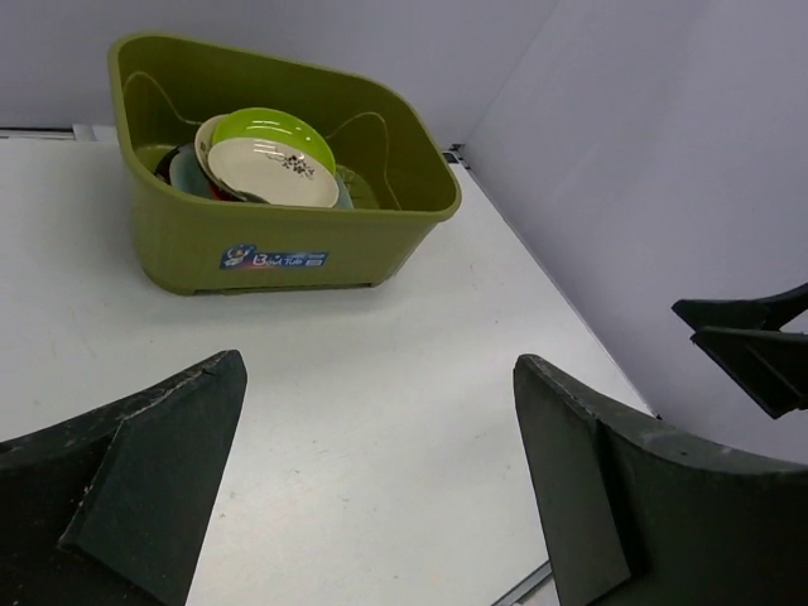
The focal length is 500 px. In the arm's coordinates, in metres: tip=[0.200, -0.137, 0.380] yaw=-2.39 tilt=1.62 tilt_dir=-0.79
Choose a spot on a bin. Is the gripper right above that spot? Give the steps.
Bin: at (197, 245)
Spot straight below the gripper: (191, 604)
Offset right in the picture ~ -0.089 m
Offset up in the picture ~ 0.280 m
Picture right, in the arm's axes = (cos(yaw), sin(yaw)) = (cos(-2.39), sin(-2.39)) = (-0.731, -0.683)
Picture up, in the arm's axes = (-sin(yaw), cos(yaw)) = (0.683, -0.731)
Move = offset right * picture right + offset up * picture up = -0.089 * (-0.731, -0.683) + 0.280 * (0.683, -0.731) = (0.256, -0.144) m
Target = tip + move = (0.200, -0.137) + (0.256, -0.144) = (0.456, -0.281) m
Distance to move = sqrt(0.256**2 + (-0.144)**2) = 0.294 m
Lined up (within 0.02 m)? 0.294 >= 0.02, so no
